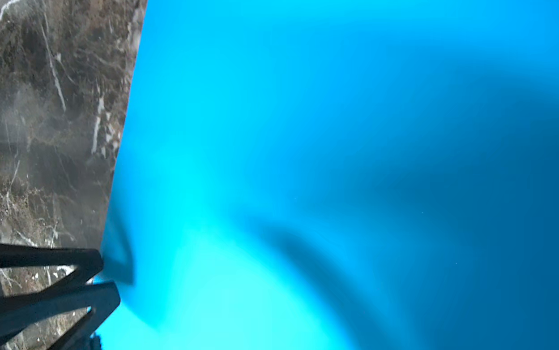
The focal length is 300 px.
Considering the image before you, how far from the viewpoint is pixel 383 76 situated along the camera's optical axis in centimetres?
10.0

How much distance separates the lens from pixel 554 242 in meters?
0.083

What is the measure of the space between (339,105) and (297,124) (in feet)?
0.055

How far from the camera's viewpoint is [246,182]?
0.129 m

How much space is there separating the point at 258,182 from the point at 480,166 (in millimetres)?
73

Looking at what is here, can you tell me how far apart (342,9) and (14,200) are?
0.366 m

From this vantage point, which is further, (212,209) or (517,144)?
(212,209)

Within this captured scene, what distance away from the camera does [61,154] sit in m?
0.223

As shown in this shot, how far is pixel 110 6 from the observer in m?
0.178

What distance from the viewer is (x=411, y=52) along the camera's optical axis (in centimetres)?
9.6

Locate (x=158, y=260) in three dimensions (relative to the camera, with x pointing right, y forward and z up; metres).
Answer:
(-0.069, 0.163, -0.045)

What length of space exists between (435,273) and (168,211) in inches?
4.79

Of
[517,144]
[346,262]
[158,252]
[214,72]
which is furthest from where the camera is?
[158,252]

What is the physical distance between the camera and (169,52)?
0.494ft

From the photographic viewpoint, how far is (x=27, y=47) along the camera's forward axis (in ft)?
0.834

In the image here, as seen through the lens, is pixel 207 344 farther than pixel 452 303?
Yes

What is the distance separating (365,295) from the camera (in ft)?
0.348

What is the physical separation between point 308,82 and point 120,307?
0.178 m

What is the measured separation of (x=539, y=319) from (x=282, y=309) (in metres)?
0.076

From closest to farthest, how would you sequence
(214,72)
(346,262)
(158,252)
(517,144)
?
(517,144) → (346,262) → (214,72) → (158,252)

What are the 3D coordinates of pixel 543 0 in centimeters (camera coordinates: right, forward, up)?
(6.3, 8.3, 3.9)

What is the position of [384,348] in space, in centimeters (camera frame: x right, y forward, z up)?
(3.3, 10.4, -5.3)

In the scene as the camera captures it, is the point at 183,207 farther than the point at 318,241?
Yes
